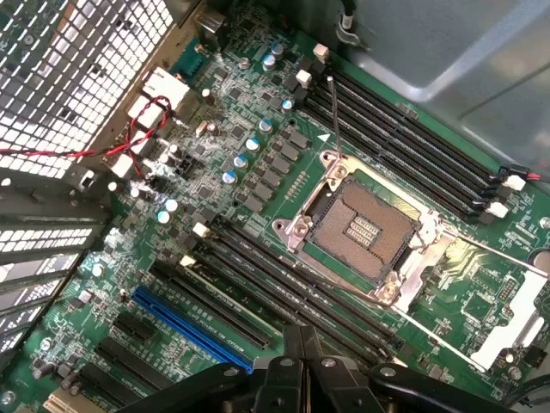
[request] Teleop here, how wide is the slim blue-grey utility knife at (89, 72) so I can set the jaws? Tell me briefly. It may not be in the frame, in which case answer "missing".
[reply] missing
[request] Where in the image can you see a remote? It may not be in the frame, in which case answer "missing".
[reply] missing
